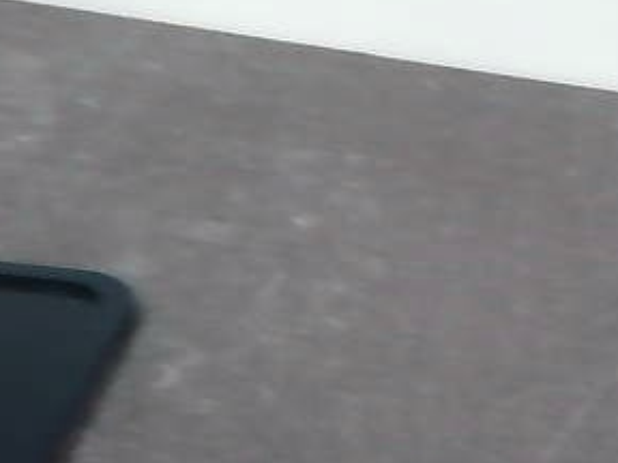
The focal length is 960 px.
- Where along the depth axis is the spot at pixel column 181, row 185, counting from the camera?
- 49.7 centimetres.
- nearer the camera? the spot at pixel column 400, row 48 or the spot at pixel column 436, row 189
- The spot at pixel column 436, row 189.
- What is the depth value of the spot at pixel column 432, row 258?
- 45.1 centimetres.
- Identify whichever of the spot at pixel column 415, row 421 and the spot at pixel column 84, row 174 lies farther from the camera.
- The spot at pixel column 84, row 174.
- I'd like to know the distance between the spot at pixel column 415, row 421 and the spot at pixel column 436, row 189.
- 20.1 centimetres.
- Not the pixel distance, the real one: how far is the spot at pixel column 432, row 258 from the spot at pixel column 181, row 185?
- 13.3 centimetres.
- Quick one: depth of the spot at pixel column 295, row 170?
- 52.5 centimetres.
